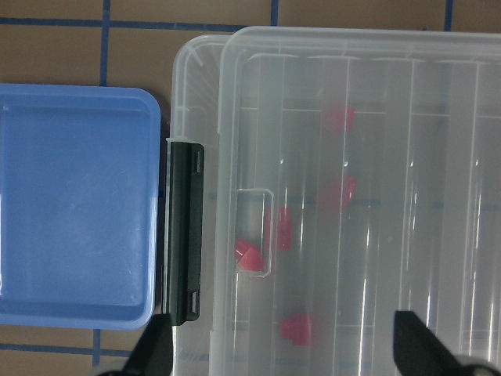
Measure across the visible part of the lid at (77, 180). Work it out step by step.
Real span ≈ 33.2 cm
Opposite edges: (73, 327), (80, 87)
Apparent span = √((80 - 73)² + (327 - 87)²) = 240 px
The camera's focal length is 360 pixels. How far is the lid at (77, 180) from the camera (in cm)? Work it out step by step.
Distance from the camera = focal length × real span / apparent span = 360 × 33.2 / 240 = 49.8 cm
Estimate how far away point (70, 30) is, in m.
0.513
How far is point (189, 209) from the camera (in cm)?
34.8
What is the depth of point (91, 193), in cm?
52.1
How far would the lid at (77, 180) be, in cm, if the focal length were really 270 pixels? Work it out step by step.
Distance from the camera = focal length × real span / apparent span = 270 × 33.2 / 240 = 37.4 cm
